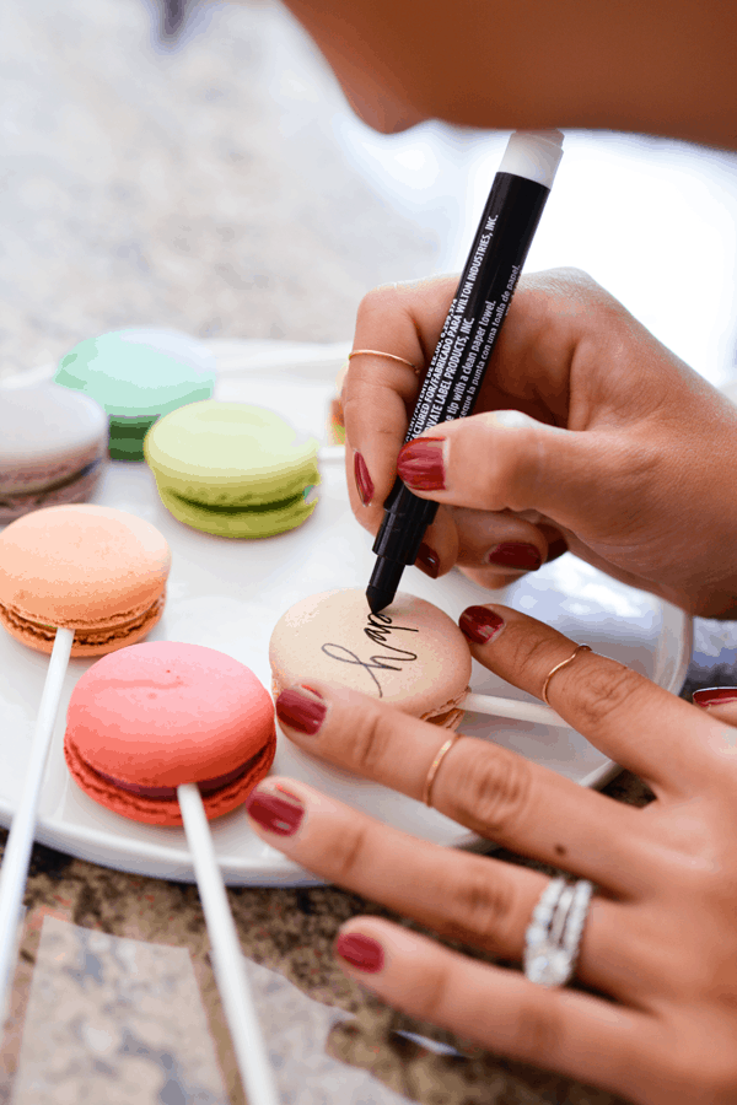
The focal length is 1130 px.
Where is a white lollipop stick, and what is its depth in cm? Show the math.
Pixel: (514, 710)
Endpoints: (461, 700), (571, 726)
Span in the image = √((571 - 461)² + (726 - 700)²) = 113 px
Actual span ≈ 2.5 cm
Depth = focal length × actual span / span in the image = 1130 × 2.5 / 113 = 25.0 cm
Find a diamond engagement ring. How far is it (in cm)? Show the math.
Pixel: (557, 932)
Endpoints: (541, 985), (570, 883)
Span in the image = √((570 - 541)² + (985 - 883)²) = 106 px
Actual span ≈ 1.9 cm
Depth = focal length × actual span / span in the image = 1130 × 1.9 / 106 = 20.3 cm
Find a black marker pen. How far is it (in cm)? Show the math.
Pixel: (469, 337)
Endpoints: (374, 609), (547, 130)
Span in the image = √((547 - 374)² + (609 - 130)²) = 509 px
Actual span ≈ 11.8 cm
Depth = focal length × actual span / span in the image = 1130 × 11.8 / 509 = 26.2 cm
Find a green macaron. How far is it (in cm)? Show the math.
Pixel: (232, 469)
Endpoints: (144, 442), (316, 497)
Span in the image = √((316 - 144)² + (497 - 442)²) = 181 px
Actual span ≈ 4.8 cm
Depth = focal length × actual span / span in the image = 1130 × 4.8 / 181 = 30.0 cm
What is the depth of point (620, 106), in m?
0.19
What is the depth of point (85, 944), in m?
0.21
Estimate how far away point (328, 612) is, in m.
0.26
